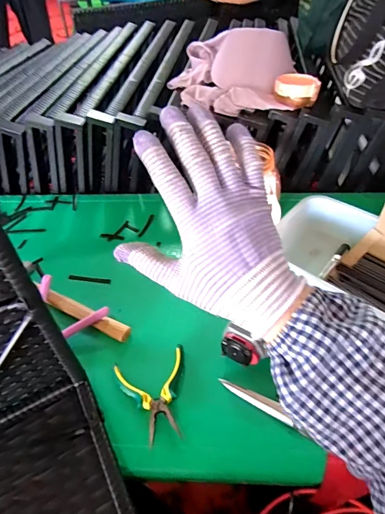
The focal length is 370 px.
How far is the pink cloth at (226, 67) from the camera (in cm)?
81.1
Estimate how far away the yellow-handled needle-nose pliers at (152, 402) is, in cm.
54.6
